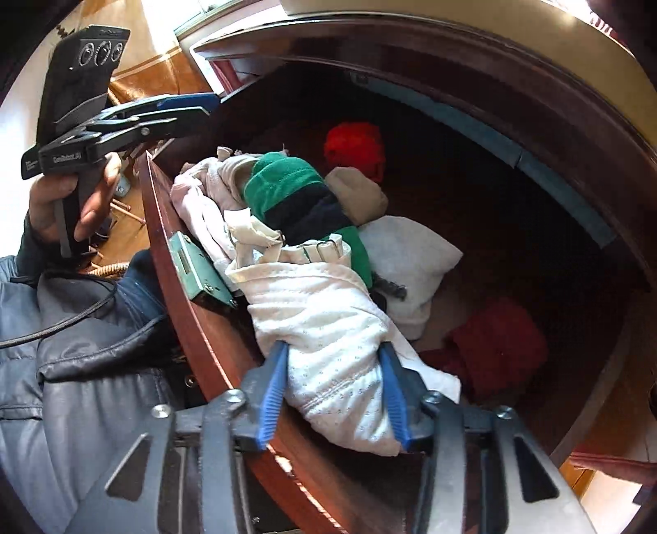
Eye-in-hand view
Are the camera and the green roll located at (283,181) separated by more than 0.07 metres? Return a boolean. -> True
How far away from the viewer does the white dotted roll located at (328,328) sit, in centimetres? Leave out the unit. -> 11.1
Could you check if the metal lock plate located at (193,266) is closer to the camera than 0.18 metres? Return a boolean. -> True
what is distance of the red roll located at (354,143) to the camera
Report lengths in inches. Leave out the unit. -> 7.0
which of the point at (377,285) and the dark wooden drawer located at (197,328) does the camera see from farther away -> point at (377,285)
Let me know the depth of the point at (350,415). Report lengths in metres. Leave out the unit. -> 0.099
